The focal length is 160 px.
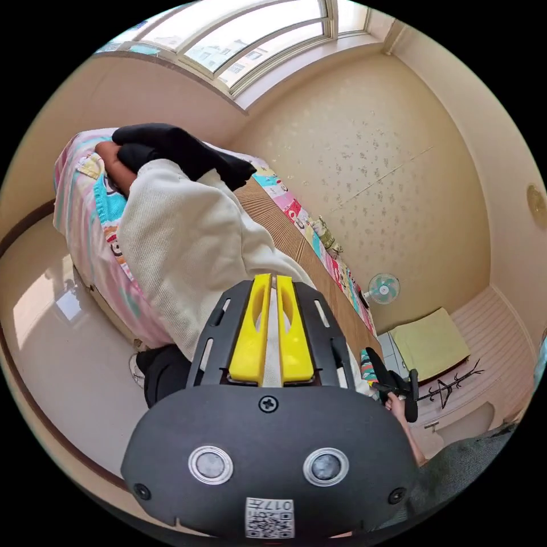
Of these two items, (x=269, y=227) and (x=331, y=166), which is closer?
(x=269, y=227)

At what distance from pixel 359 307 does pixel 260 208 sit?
4.607 feet

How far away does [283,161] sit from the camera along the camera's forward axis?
1.57 metres

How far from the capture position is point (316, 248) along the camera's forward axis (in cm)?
138.0

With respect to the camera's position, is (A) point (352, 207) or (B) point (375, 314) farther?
(B) point (375, 314)

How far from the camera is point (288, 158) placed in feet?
5.04

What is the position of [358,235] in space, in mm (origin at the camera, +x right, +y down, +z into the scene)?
(1028, -550, 1809)

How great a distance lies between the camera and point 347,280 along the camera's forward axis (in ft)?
5.71

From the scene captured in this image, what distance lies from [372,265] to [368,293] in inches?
15.20

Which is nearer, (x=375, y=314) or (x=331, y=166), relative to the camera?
(x=331, y=166)

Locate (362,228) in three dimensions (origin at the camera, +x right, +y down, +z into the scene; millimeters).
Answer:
(1063, -626, 1753)

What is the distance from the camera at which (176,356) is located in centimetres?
27.0

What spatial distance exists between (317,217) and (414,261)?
152.3 centimetres

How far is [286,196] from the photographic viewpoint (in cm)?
150.5

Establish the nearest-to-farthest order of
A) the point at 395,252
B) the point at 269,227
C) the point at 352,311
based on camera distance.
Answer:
the point at 269,227, the point at 352,311, the point at 395,252

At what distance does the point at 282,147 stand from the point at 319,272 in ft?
5.08

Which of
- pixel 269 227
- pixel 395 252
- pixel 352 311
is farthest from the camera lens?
pixel 395 252

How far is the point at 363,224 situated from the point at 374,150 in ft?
3.01

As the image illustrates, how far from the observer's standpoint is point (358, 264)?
2000 mm

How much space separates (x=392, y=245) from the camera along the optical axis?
1.74 meters

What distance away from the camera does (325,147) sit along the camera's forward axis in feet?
4.52

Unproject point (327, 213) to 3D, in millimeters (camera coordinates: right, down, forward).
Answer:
(617, -794, 1772)

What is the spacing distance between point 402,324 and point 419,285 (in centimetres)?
83.8
